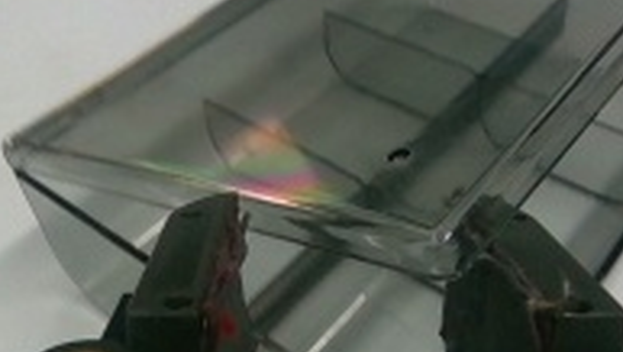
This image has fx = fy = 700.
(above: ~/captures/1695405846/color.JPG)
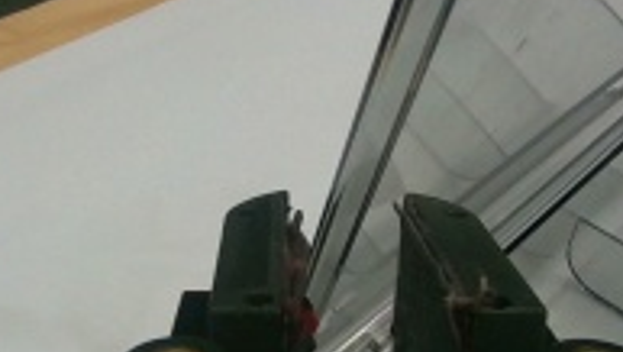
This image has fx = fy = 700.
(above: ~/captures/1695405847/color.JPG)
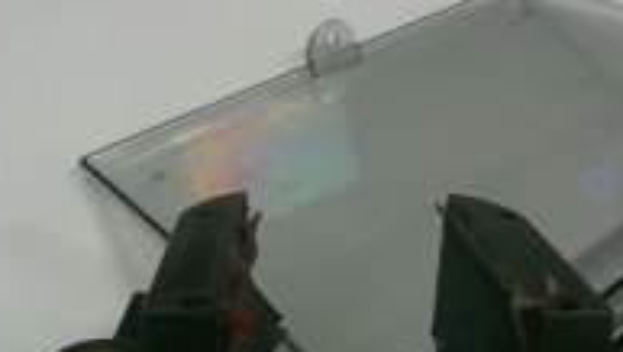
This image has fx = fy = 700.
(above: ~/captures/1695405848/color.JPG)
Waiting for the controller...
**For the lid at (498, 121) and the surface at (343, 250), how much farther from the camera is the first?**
4.4 centimetres

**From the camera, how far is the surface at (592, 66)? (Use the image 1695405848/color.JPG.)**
25.8 centimetres

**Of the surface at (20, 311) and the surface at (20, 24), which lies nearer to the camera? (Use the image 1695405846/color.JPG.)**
The surface at (20, 311)

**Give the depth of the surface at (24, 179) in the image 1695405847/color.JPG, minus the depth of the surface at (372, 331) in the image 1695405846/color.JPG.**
7.8 centimetres

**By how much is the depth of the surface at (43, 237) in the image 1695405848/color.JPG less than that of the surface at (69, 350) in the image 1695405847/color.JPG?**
2.9 centimetres

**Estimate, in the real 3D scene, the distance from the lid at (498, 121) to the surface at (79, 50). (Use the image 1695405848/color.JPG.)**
13.7 centimetres

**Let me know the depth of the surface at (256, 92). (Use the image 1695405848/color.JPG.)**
22.4 centimetres

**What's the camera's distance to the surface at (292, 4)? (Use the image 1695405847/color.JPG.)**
35.8 centimetres

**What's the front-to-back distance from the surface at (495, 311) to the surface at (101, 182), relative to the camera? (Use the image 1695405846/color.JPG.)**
10.1 centimetres

